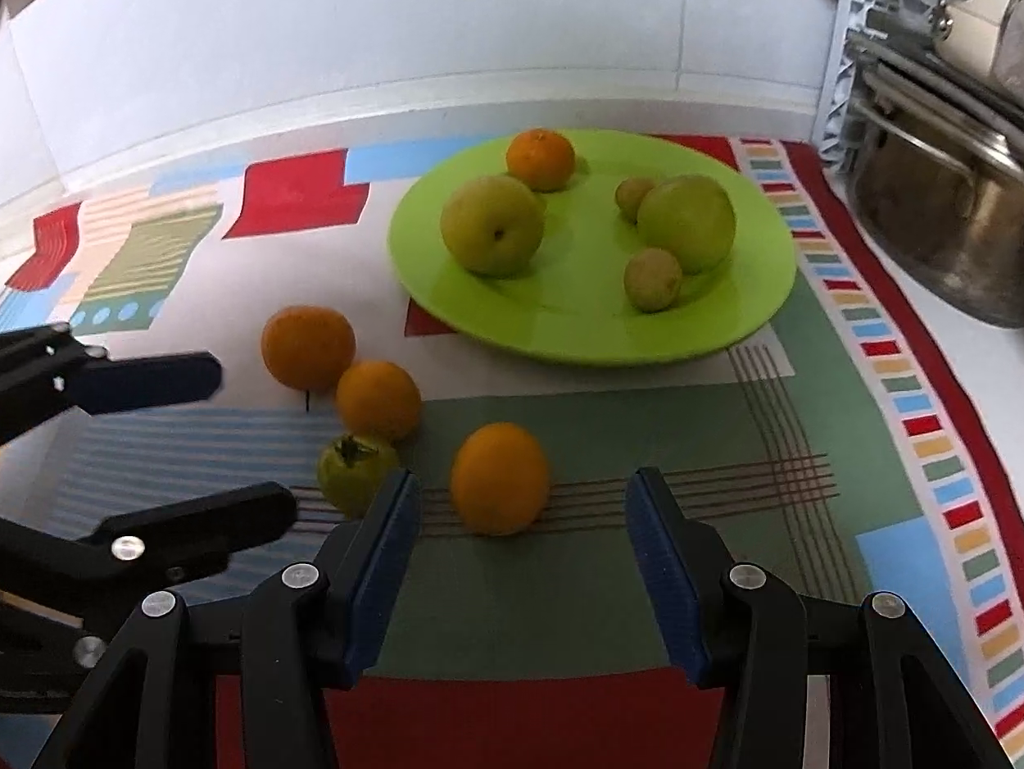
Width-wise, the green apple at (490,220) comes in at 4.9 centimetres.
The green plate at (567,309) has a depth from the camera of 23.2 centimetres.
